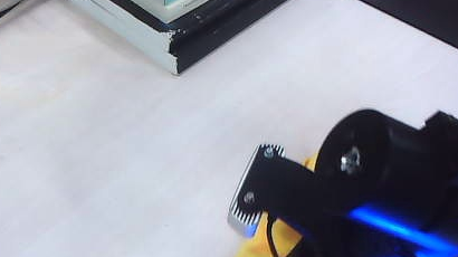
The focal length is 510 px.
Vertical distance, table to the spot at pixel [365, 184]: 8.7 inches
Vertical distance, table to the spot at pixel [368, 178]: 8.8 inches
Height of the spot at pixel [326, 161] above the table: 7.9 inches
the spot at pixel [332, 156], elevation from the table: 8.1 inches
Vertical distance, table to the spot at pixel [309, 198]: 5.7 inches
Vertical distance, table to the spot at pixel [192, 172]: 0.0 inches
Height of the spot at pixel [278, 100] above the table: 0.0 inches
